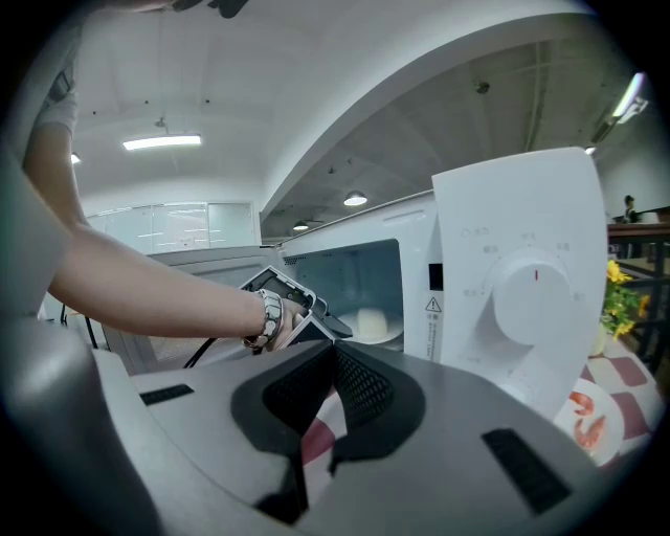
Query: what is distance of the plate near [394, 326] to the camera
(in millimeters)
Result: 291 mm
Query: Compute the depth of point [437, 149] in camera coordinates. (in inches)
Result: 102.2 in
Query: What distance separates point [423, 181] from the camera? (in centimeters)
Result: 398.6 cm
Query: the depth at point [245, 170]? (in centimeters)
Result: 284.9 cm
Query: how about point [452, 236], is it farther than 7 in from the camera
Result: no
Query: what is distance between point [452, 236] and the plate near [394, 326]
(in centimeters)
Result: 25.7 cm
